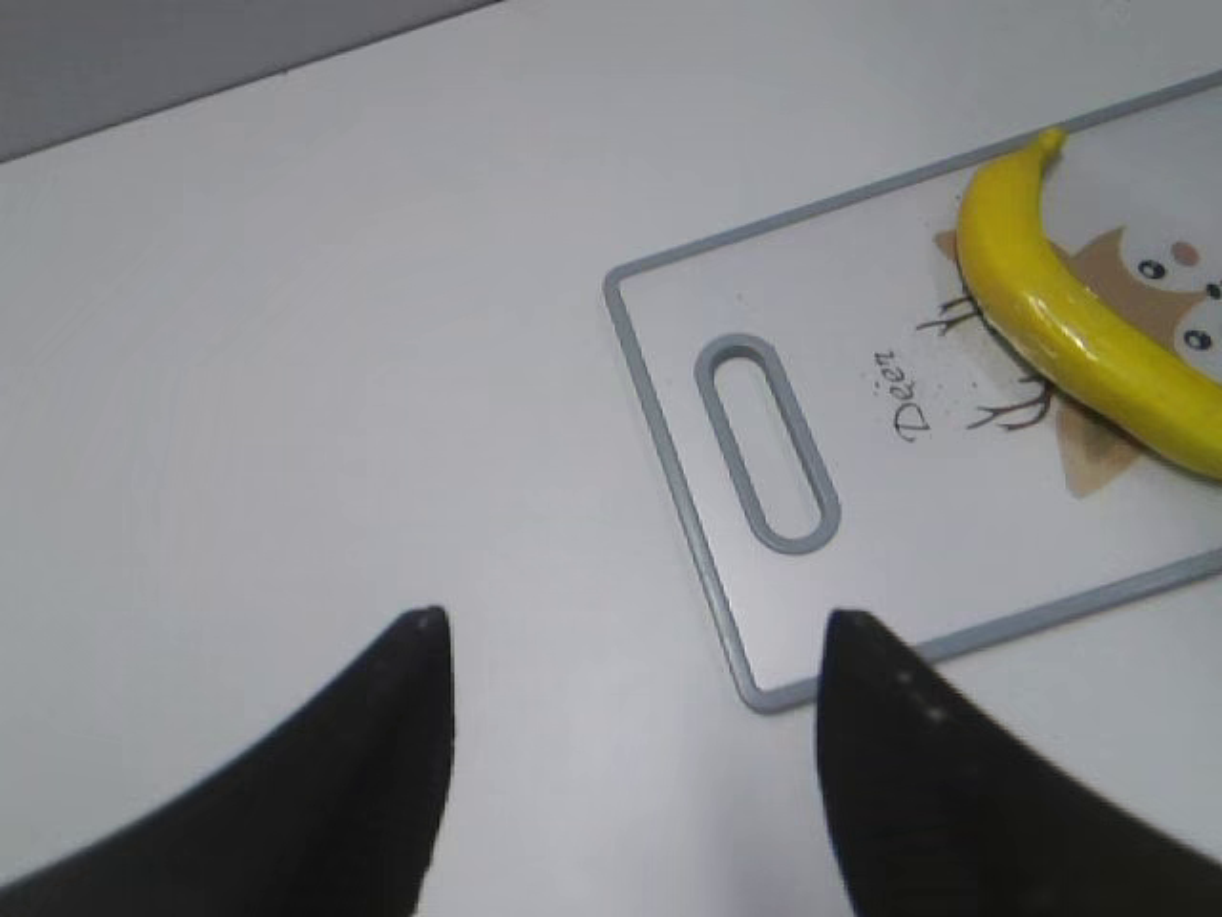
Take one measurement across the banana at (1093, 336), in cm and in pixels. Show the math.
True size ≈ 15.1 cm
Edge pixels: (987, 163), (1170, 459)
Size in the image = √((1170 − 987)² + (459 − 163)²) = 348 px
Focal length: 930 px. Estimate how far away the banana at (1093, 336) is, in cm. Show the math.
Depth = focal length × true size ÷ size in the image = 930 × 15.1 ÷ 348 = 40.4 cm
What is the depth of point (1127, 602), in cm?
38.1
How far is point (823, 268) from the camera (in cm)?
44.9
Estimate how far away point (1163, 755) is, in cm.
35.8
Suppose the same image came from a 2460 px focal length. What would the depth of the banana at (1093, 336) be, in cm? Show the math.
Depth = focal length × true size ÷ size in the image = 2460 × 15.1 ÷ 348 = 106.7 cm
